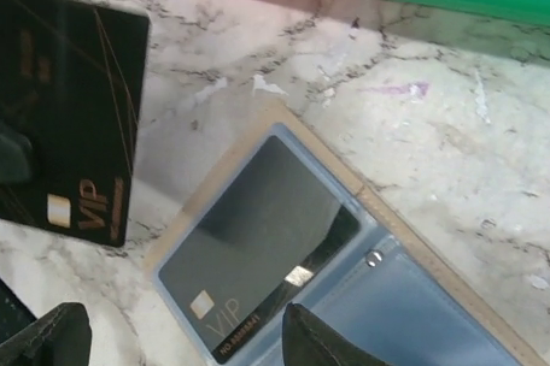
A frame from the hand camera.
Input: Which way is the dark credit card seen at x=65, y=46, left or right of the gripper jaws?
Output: left
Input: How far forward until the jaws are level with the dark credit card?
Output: 7 cm
